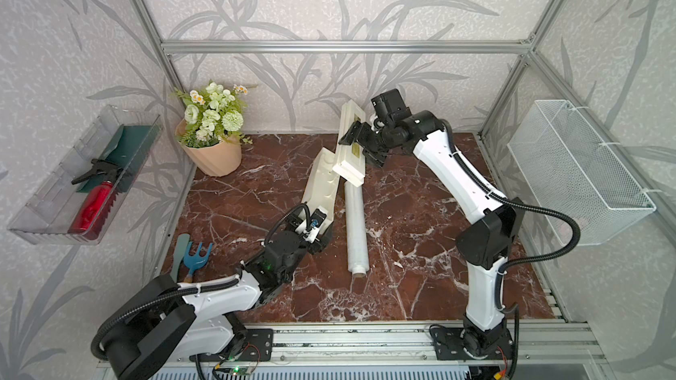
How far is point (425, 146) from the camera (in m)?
0.572
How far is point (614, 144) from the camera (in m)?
0.693
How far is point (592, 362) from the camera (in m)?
0.728
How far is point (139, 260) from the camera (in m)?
0.887
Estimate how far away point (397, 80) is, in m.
1.091
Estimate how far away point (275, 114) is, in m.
1.211
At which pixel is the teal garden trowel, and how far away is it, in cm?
(182, 242), 91.6 cm
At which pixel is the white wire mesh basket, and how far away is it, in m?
(593, 184), 0.624 m
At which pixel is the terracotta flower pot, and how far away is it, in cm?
(223, 158), 97.0 cm
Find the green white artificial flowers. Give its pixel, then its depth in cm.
(214, 115), 88.3 cm
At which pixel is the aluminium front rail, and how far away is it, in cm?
(523, 343), 76.3 cm
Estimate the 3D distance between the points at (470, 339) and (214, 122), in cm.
86.0
